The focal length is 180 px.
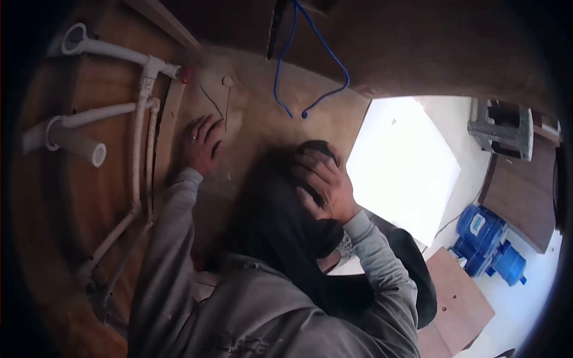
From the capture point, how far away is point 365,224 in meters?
0.368

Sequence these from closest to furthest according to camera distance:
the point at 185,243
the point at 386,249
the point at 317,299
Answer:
the point at 185,243 → the point at 386,249 → the point at 317,299

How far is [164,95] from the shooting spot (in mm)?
363

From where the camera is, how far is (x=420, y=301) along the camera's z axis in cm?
29.9

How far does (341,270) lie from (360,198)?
0.448 meters

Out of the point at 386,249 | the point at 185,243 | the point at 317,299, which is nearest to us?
the point at 185,243

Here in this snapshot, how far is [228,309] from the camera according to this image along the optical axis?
0.686 ft

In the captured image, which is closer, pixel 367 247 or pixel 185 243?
pixel 185 243

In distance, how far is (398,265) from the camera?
338 mm

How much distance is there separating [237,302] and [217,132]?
15.45 inches

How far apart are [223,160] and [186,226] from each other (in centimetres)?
22.6

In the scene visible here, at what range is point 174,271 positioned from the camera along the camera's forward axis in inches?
8.18

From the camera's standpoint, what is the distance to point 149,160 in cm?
40.9

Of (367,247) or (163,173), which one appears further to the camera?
(163,173)

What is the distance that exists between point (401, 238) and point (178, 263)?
0.617 m

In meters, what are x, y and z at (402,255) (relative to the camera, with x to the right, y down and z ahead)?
(0.340, 0.203, 0.449)

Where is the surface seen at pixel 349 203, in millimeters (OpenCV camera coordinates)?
(123, 32, 361)

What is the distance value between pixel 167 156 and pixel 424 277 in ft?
2.663

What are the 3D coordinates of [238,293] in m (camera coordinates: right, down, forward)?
(-0.083, 0.172, 0.255)

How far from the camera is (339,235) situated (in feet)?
1.713

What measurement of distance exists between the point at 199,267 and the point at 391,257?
57.2cm

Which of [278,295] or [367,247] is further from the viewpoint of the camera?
[367,247]

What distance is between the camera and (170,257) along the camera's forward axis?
219mm
